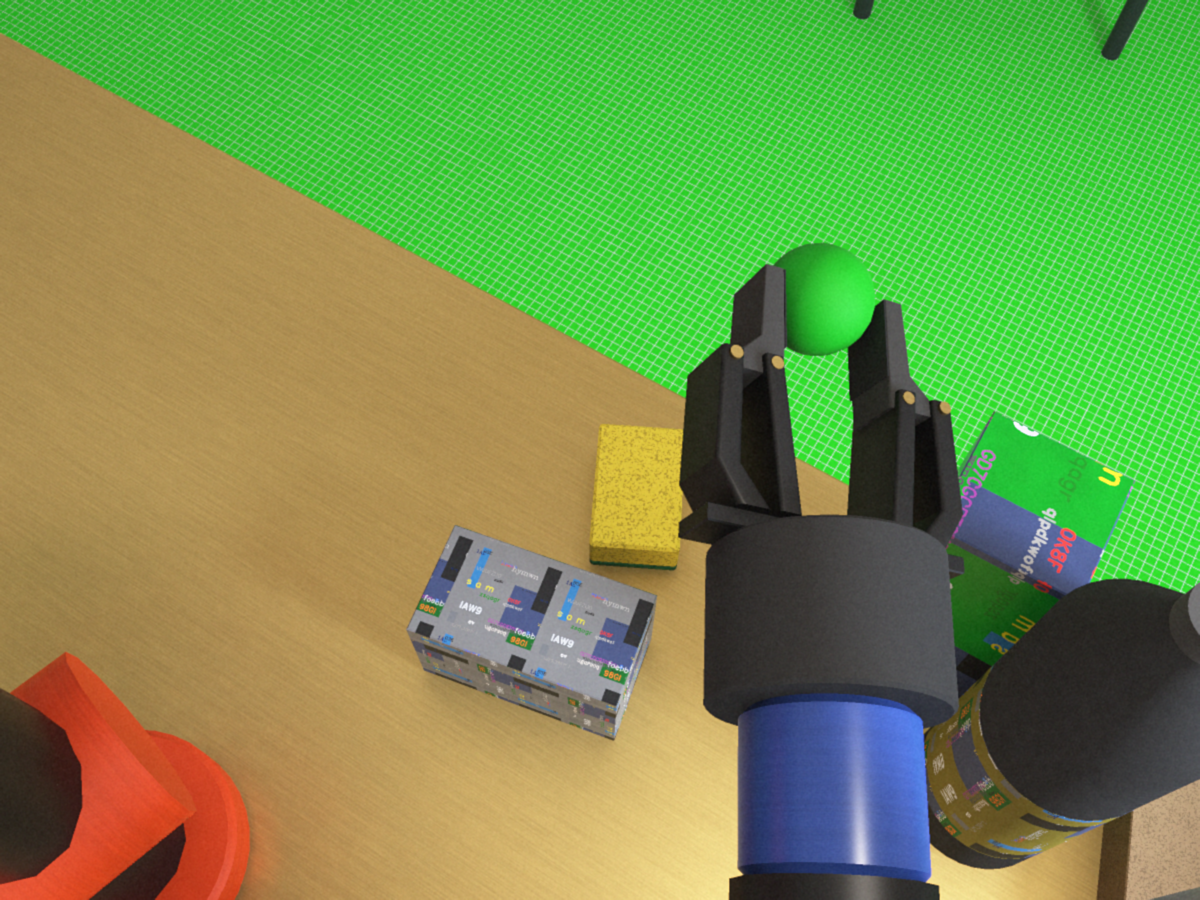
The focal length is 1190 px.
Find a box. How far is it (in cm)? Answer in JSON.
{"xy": [1023, 537], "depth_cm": 56.5}
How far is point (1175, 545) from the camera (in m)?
1.441
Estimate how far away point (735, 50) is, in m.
1.810
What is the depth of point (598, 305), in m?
1.596
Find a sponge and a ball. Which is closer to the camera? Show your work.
Sponge: at (636, 497), depth ≈ 74.7 cm
Ball: at (825, 298), depth ≈ 40.1 cm
Comparison: 40.1 < 74.7
Closer: ball
